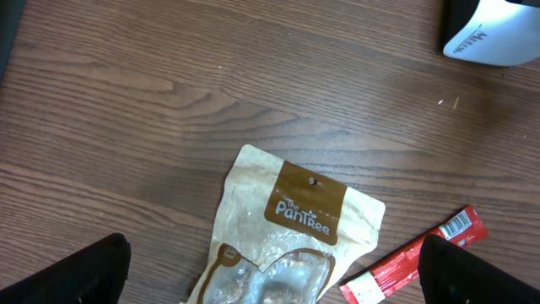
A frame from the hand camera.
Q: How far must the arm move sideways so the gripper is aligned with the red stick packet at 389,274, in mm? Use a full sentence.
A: The side-to-side move that centers the gripper on the red stick packet at 389,274 is 116 millimeters right.
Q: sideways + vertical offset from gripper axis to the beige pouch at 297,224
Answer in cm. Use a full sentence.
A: Aligning the claw with the beige pouch at 297,224 in the gripper's own frame takes 2.4 centimeters right and 9.3 centimeters down.
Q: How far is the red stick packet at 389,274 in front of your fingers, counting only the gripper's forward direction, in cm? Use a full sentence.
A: Depth-wise, along the approach, the red stick packet at 389,274 lies in front of the fingers by 11.6 centimeters.
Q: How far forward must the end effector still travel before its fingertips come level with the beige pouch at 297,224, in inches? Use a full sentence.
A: Depth-wise, along the approach, the beige pouch at 297,224 lies in front of the fingers by 4.8 inches.
